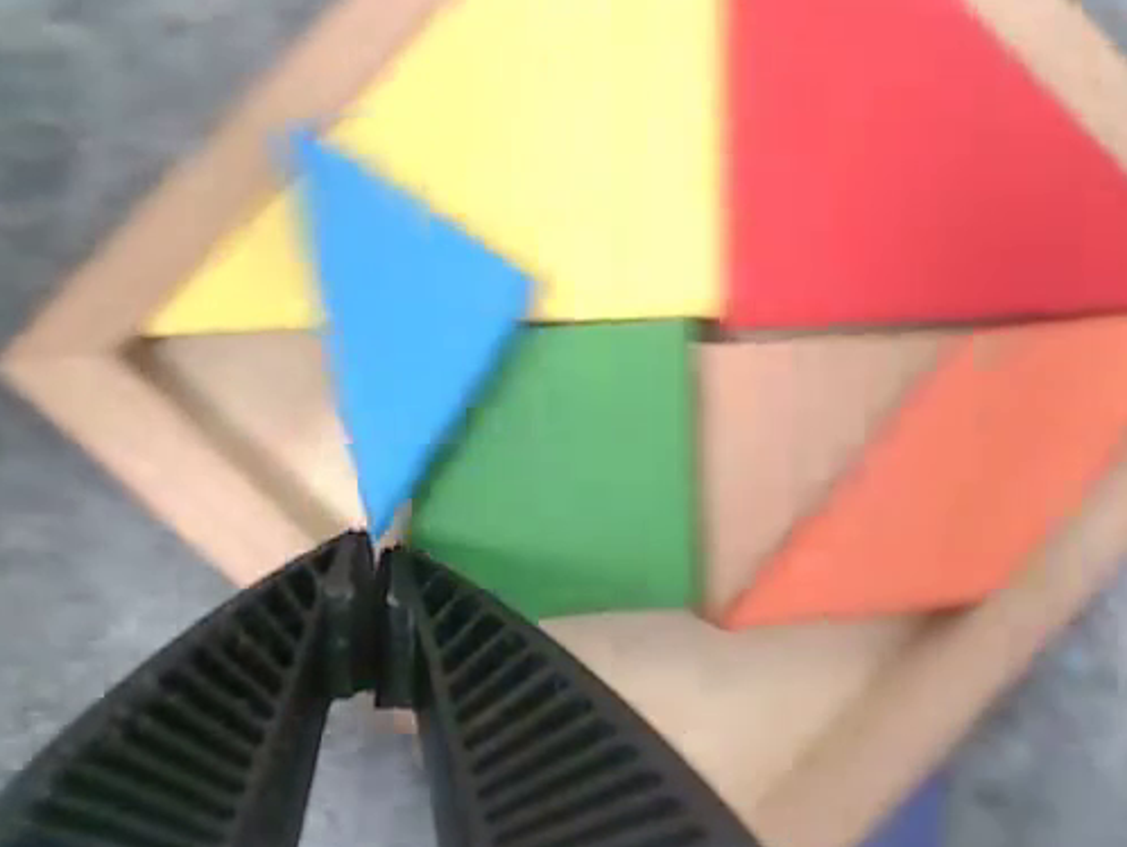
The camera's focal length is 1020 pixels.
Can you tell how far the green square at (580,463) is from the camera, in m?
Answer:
0.128m.
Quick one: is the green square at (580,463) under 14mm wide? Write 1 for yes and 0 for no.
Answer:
0
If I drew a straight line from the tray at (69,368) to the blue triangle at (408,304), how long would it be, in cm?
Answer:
4.1cm.
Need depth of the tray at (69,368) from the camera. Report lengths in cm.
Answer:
12.3cm.
